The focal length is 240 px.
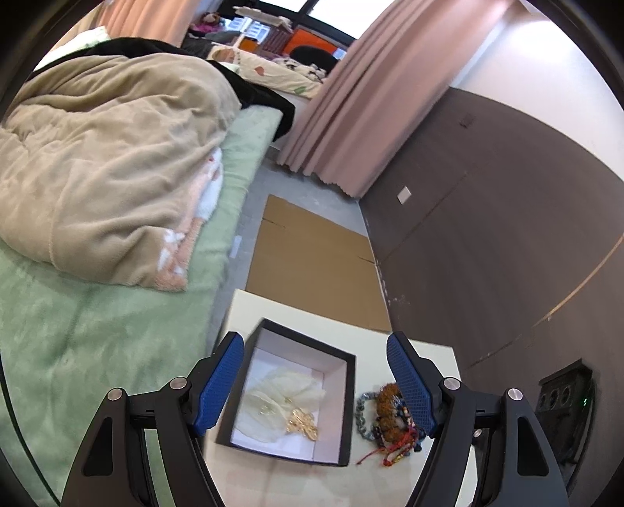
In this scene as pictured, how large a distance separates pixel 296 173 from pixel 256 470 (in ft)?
5.493

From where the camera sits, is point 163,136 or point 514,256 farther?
point 514,256

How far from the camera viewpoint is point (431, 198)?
3.518 feet

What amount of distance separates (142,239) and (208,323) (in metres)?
0.118

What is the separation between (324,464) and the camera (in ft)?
0.483

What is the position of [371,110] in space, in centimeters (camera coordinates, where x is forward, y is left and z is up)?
(118.7, -34.4, 97.2)

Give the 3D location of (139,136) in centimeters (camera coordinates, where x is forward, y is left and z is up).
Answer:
(24.5, 26.1, 20.2)

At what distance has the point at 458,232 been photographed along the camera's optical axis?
874mm

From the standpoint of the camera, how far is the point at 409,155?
4.408 feet

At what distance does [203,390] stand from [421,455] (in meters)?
0.333

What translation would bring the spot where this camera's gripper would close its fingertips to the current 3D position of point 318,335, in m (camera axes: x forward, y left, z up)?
(0.166, -0.006, -0.046)

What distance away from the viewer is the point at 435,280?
92.3 cm

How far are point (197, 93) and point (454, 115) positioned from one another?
4.491 ft

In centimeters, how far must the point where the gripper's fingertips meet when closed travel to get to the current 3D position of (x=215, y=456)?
15.3

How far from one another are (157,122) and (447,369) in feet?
2.198

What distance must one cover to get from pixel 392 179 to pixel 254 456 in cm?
160.6

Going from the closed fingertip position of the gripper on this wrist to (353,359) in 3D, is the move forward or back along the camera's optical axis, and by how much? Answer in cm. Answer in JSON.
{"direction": "forward", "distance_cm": 9.7}

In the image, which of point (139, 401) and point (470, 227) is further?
point (470, 227)

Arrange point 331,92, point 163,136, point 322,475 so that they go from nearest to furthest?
1. point 322,475
2. point 163,136
3. point 331,92

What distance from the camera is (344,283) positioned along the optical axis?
1102mm

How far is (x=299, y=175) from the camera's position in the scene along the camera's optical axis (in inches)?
63.00

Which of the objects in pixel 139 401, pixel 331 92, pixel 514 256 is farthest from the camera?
pixel 331 92

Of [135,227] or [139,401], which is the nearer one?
[139,401]

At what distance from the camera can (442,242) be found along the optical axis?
94.3 centimetres

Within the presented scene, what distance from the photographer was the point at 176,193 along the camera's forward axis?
0.941ft

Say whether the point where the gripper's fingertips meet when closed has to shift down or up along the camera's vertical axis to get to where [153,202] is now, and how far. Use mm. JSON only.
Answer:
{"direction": "up", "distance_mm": 121}

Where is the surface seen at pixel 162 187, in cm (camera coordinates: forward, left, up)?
(26.2, 20.3, 11.3)
